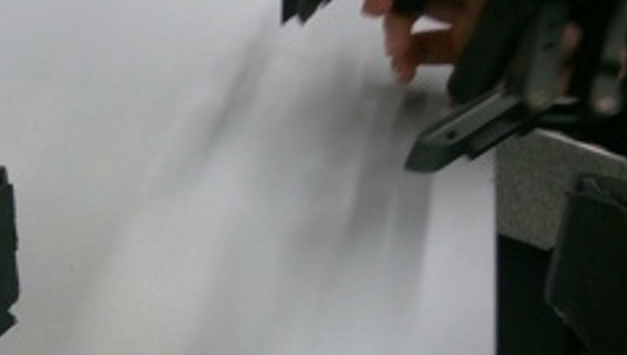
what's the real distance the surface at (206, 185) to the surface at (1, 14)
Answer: Roughly 16.5 centimetres
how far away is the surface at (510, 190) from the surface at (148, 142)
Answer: Roughly 113.9 centimetres
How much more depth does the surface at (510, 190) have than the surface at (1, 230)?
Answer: Roughly 122.9 centimetres
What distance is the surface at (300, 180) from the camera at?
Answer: Roughly 29.9 centimetres
